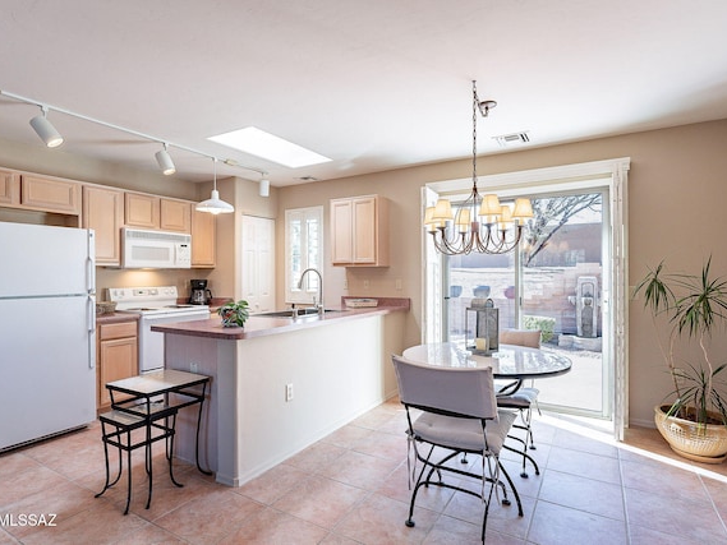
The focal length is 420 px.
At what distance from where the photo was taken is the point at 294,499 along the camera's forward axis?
244 centimetres

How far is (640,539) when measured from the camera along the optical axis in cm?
210

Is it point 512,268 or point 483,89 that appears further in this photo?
point 512,268

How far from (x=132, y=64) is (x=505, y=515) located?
10.7ft

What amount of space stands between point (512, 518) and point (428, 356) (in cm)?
100

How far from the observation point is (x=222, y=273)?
5237 millimetres

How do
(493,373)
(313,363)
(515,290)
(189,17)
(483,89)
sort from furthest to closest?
(515,290)
(313,363)
(483,89)
(493,373)
(189,17)

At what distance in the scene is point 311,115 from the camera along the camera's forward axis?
3.17 metres

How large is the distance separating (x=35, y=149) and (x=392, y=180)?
11.5ft

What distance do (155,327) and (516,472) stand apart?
2596 millimetres

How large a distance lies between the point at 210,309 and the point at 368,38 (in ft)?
12.2

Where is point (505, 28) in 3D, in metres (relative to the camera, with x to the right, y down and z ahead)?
(0.70, -1.20, 2.09)

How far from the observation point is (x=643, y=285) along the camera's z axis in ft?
11.6

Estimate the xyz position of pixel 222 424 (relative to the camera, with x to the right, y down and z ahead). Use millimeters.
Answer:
(-888, 958, 2628)

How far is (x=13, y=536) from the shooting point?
206cm

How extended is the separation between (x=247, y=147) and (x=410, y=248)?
1.99 m

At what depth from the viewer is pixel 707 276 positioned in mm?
3372

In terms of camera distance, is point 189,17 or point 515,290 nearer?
point 189,17

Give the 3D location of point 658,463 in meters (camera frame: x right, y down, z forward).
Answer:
(2.02, 1.32, 2.94)

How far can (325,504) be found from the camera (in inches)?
94.0

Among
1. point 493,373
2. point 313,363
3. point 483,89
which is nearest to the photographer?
point 493,373

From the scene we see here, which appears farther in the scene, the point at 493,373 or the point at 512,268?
the point at 512,268

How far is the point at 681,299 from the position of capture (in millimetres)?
3250
